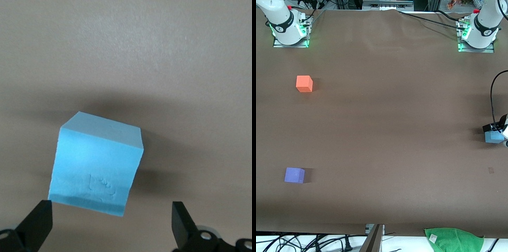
Quick one: in the hand's frame, is the blue block at [96, 168] up or down from the tool line, and how far (millimetres)? Tell me briefly.
35 millimetres up in the tool frame.
how far left or right do the fingers have to go to be in line with the blue block at [96, 168]
(in millimetres) Tell me briefly.
Maybe 10 millimetres to the left.
